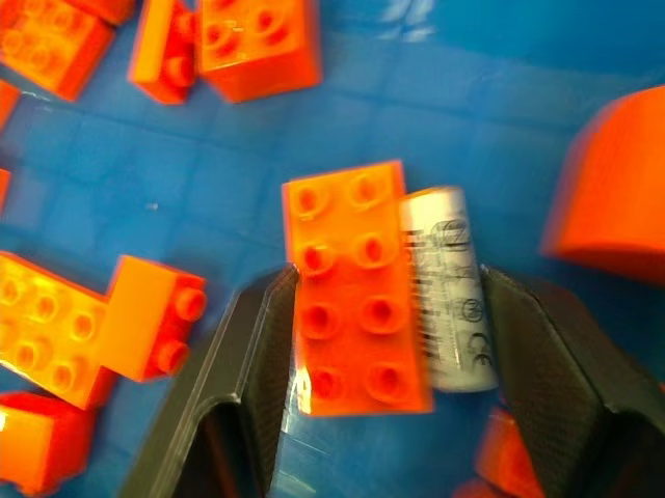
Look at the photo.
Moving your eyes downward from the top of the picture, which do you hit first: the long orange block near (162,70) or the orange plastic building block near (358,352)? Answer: The long orange block.
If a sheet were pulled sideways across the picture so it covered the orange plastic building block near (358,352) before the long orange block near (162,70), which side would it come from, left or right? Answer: Right.
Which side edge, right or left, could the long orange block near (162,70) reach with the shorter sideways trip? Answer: Left.
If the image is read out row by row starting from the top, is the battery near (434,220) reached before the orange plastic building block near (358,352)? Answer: Yes.
